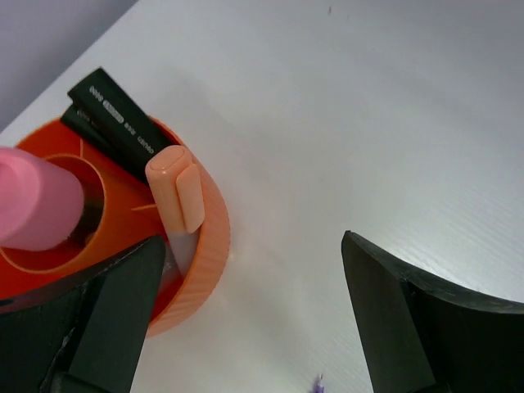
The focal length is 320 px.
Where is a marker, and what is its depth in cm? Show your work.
Position in the image: (172, 171)
Edges: (160, 216), (203, 202)
Apparent size = sqrt((203 - 160)**2 + (216 - 202)**2) = 45 px
Actual size ~ 2.2 cm
Distance = focal length * actual size / apparent size = 320 * 2.2 / 45 = 15.6 cm
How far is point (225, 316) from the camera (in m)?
0.249
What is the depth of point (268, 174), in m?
0.275
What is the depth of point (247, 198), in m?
0.271
